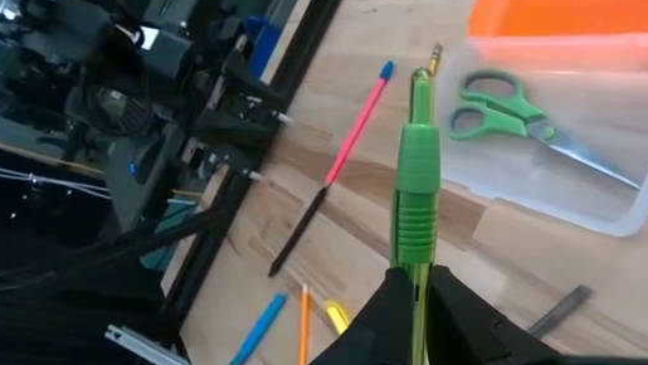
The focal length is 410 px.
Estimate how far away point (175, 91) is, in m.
0.43
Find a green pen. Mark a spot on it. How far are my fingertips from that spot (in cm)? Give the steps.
Where the fingertips would meet: pixel (414, 283), depth ≈ 10.9 cm
Green pen: pixel (414, 205), depth ≈ 9.8 cm
Forward = object depth - fingertip depth = 9.8 - 10.9 = -1.1 cm
Right of the fingertips ≈ -0.1 cm
Down from the fingertips ≈ -2.0 cm
Distance = √(forward² + right² + down²) = √((-1.1)² + (-0.1)² + (-2.0)²) = 2.3 cm
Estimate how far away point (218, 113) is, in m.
0.45
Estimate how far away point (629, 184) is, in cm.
27.4
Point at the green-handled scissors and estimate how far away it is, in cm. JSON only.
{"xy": [507, 112], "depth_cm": 35.1}
